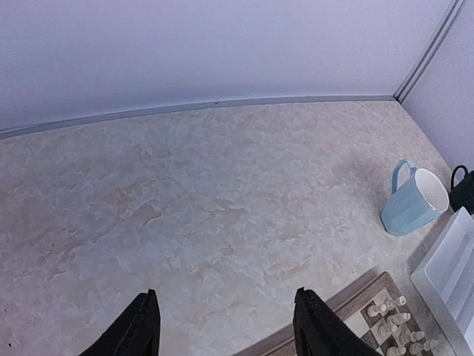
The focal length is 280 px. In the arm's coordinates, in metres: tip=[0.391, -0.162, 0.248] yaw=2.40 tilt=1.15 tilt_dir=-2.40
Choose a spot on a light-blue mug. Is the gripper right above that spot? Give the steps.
Light-blue mug: pixel (415, 204)
Spot straight below the gripper: (184, 342)
Offset right in the image ~ 0.329 m
Offset up in the image ~ 0.158 m
Image right, in the arm's axes = (cos(yaw), sin(yaw)) = (cos(2.40), sin(2.40)) = (-0.737, 0.675)
Image up, in the arm's axes = (-sin(yaw), cos(yaw)) = (-0.675, -0.737)
Move = offset right * image right + offset up * image up = 0.329 * (-0.737, 0.675) + 0.158 * (-0.675, -0.737) = (-0.349, 0.106) m
New position = tip + move = (0.391, -0.162) + (-0.349, 0.106) = (0.042, -0.056) m
Distance to move = sqrt((-0.349)**2 + 0.106**2) = 0.365 m
Lined up (within 0.02 m)? 0.365 >= 0.02, so no
